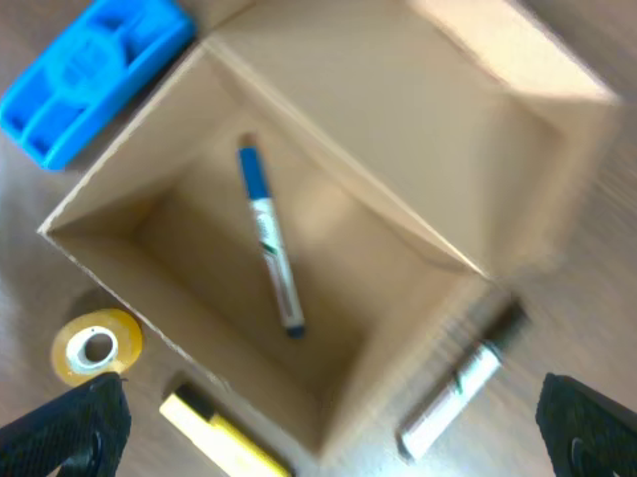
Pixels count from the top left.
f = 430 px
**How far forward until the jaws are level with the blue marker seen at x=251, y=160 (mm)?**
Estimated 236 millimetres.

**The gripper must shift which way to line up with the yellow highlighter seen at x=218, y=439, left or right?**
Easy: left.

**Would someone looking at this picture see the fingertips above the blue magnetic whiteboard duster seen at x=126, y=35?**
No.

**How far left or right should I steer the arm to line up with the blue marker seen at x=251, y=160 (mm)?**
64 millimetres to the left, roughly.

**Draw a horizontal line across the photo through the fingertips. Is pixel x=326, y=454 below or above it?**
In the photo, pixel x=326, y=454 is below the fingertips.

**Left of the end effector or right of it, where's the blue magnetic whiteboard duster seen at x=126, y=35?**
Looks like left.

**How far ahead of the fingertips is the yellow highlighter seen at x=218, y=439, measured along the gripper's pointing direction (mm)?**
149 millimetres forward.

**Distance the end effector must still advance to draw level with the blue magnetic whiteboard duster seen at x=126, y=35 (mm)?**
About 255 millimetres along the axis.

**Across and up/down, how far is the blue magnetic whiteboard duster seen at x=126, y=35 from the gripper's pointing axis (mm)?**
Move 148 millimetres to the left and 76 millimetres up.

